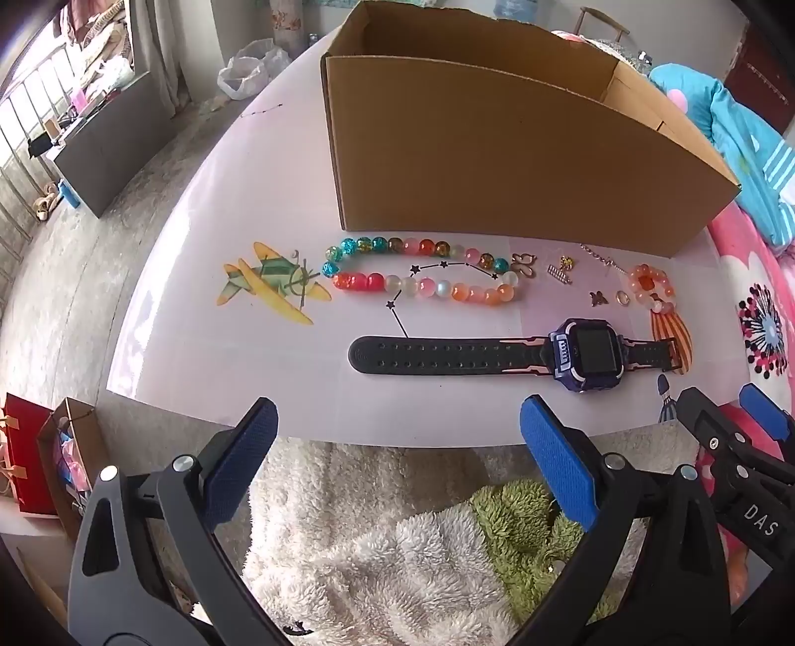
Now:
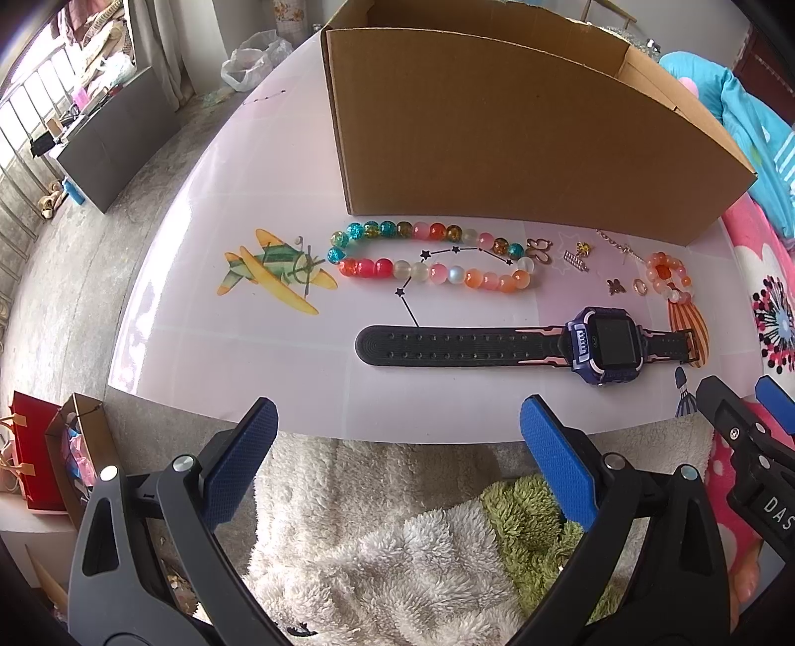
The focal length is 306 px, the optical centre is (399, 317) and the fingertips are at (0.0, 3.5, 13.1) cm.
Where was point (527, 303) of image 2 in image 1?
[510, 315]
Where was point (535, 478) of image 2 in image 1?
[522, 482]
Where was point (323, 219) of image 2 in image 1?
[318, 234]
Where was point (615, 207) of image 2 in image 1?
[596, 221]
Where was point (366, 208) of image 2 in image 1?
[359, 224]
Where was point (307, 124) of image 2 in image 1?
[303, 139]
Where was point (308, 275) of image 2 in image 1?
[304, 287]
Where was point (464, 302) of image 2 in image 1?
[451, 314]
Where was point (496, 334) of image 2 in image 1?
[481, 344]
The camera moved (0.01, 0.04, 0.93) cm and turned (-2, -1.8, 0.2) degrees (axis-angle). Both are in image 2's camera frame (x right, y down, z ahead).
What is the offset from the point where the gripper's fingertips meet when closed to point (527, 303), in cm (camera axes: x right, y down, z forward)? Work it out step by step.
In image 1: (510, 315)
Lens distortion: small
Without the rotation = (510, 315) rotated by (2, 1.8, -0.2) degrees = (521, 304)
Disparity in x = 521 − 527 = -6 px, too small to triangulate
Estimated depth ≈ 15.5 cm
Right of the camera ≈ 6.9 cm
Down from the camera ≈ -0.8 cm
Offset = (right, down, depth) − fingertips = (6.9, -0.8, 15.5) − (0.0, 3.5, 13.1) = (6.9, -4.3, 2.4) cm
If I closed now, would that point be between the fingertips? no
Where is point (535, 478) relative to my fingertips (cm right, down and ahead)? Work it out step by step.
In image 1: (522, 482)
Lens distortion: too large to triangulate
Estimated depth ≈ 15.4 cm
Right of the camera ≈ 8.2 cm
Down from the camera ≈ 9.8 cm
Offset = (right, down, depth) − fingertips = (8.2, 9.8, 15.4) − (0.0, 3.5, 13.1) = (8.2, 6.3, 2.3) cm
If I closed now, would that point be between the fingertips? no
